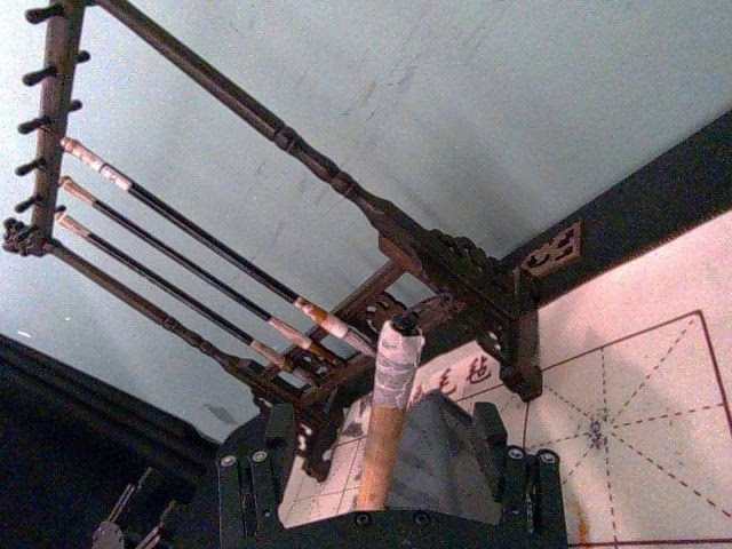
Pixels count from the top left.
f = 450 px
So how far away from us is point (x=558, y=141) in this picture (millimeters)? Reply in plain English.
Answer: Point (x=558, y=141) lies at roughly 319mm from the camera.
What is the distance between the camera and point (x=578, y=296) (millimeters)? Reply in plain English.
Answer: The z-distance from the camera to point (x=578, y=296) is 282mm.
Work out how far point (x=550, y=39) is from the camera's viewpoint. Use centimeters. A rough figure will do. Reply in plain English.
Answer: Seen from the camera, point (x=550, y=39) lies at a depth of 28cm.
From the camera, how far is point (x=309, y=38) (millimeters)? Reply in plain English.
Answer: In camera coordinates, point (x=309, y=38) has a depth of 320mm.
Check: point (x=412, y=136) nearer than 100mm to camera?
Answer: No.
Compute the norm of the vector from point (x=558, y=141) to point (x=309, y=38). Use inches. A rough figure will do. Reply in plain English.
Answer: The vector from point (x=558, y=141) to point (x=309, y=38) has a length of 8in.
